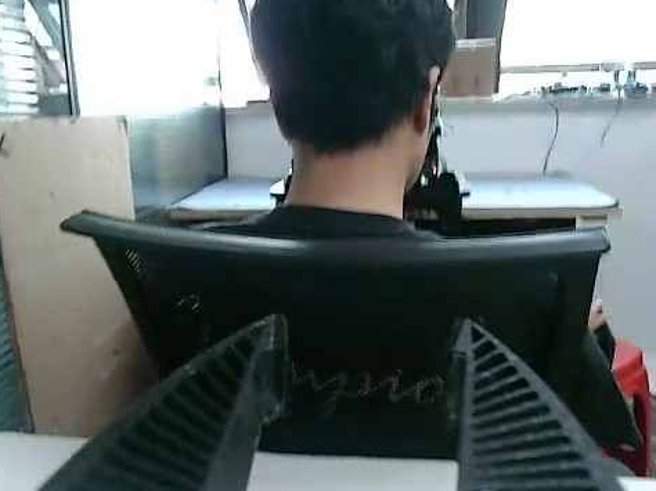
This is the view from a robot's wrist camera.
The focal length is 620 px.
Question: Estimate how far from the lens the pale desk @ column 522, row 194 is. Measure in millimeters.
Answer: The camera is 1731 mm from the pale desk @ column 522, row 194.

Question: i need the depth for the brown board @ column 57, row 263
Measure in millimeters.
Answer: About 1193 mm from the camera.

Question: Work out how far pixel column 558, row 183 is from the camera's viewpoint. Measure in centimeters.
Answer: Depth: 186.4 cm.

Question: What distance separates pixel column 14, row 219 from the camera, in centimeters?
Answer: Close to 108.0 cm.

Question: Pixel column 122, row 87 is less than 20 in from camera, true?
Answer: no

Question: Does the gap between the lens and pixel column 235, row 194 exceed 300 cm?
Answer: no

